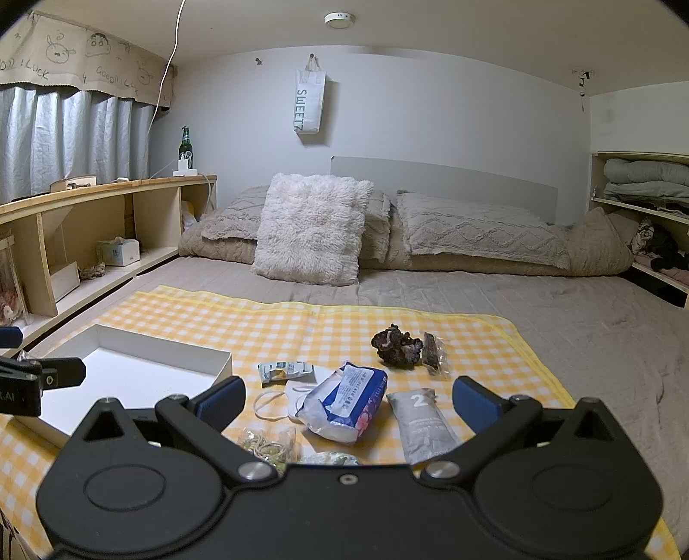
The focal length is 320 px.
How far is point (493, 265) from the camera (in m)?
1.11
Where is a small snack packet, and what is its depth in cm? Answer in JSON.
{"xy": [271, 372], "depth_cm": 49.4}
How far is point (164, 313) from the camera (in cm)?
67.8
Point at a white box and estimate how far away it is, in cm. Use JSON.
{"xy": [135, 368], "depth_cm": 45.9}
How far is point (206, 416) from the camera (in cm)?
9.3
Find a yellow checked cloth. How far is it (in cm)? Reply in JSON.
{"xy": [484, 346], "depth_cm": 63.8}
